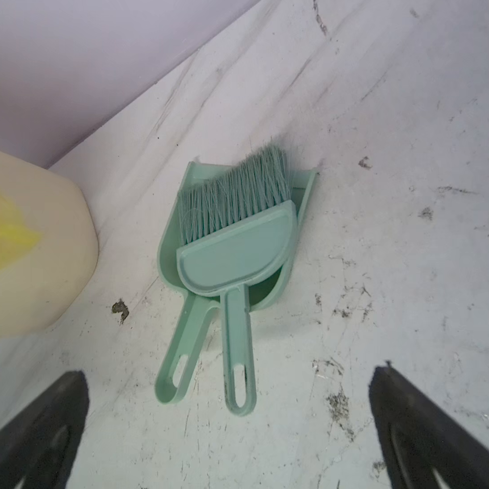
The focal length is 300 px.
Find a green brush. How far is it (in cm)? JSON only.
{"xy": [237, 211], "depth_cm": 27.0}
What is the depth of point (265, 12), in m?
0.333
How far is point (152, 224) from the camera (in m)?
0.363
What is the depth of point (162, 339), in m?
0.315
